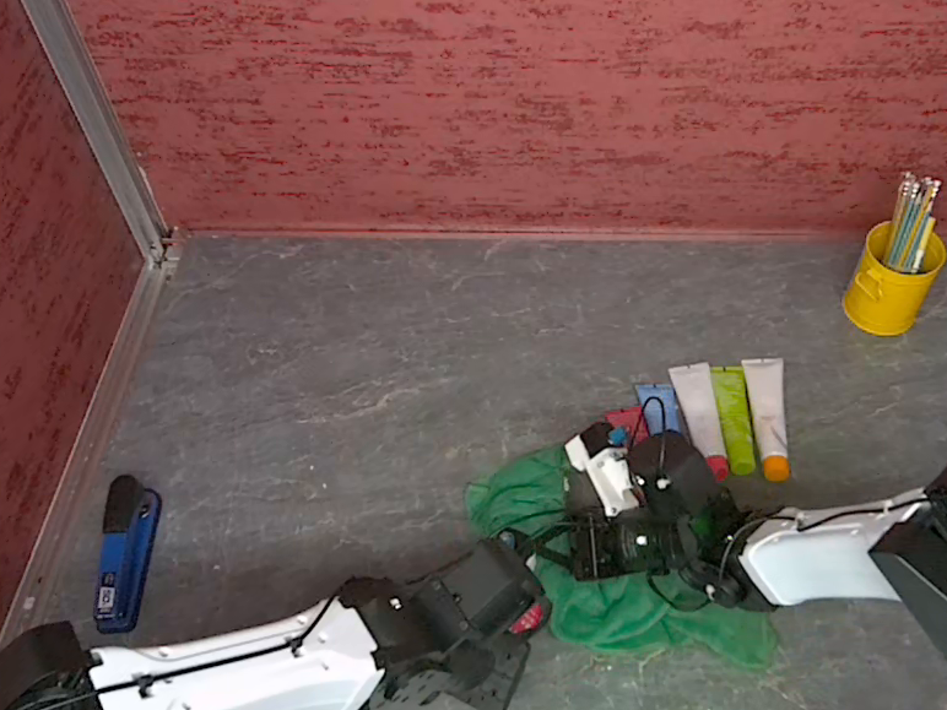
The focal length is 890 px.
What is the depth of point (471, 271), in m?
1.203
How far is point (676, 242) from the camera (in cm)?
124.4
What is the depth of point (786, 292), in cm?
117.7
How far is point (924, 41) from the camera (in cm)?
103.0
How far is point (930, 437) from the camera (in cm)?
103.9
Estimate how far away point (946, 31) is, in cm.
101.7
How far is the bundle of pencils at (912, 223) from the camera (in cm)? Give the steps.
Actual span ≈ 11.2 cm
Endpoints: (902, 269), (922, 177)
Span in pixels = √((922 - 902)² + (269 - 177)²) = 94 px
Depth = focal length × actual span / span in pixels = 890 × 11.2 / 94 = 106.0 cm
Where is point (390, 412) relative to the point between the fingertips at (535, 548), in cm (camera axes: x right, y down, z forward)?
-17.3, -12.6, 13.9
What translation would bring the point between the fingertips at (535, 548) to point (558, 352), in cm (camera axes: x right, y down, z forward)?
2.9, -19.5, 20.4
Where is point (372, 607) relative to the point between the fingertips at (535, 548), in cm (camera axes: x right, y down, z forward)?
-11.1, -3.8, -30.7
